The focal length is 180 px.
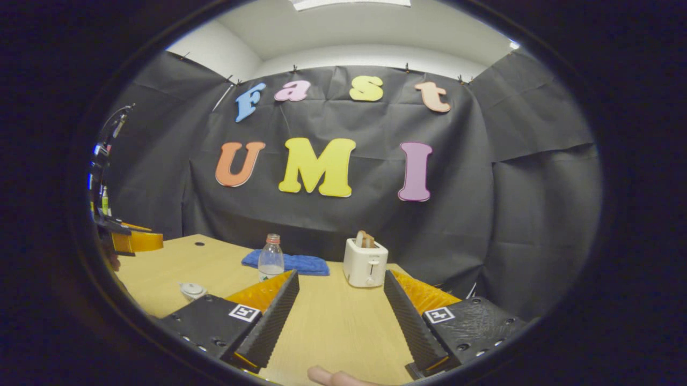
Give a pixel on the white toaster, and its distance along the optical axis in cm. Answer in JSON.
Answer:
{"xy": [365, 262], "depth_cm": 52.4}

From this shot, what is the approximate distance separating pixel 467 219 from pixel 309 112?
1027mm

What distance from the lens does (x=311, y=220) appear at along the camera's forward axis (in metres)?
0.785

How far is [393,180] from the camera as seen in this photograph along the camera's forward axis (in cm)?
73.7

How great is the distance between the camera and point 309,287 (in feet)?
1.635

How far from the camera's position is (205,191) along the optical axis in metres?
0.838

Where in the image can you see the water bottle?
(270, 257)

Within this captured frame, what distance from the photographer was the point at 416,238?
0.729m

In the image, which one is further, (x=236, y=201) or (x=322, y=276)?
(x=236, y=201)

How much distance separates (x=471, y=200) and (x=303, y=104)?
3.524 feet

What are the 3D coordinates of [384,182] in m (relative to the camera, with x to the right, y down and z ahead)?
(0.175, -0.075, 0.747)

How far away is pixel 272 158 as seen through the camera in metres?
0.854

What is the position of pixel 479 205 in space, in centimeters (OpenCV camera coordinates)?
(62.6, 4.4, 61.0)

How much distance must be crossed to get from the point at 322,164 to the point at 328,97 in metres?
0.500

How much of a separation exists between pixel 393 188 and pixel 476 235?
1.589 feet

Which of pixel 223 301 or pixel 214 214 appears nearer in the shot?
pixel 223 301

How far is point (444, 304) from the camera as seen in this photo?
0.248 feet

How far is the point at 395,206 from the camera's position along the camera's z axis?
2.433 ft

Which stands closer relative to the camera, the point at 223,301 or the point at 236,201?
the point at 223,301
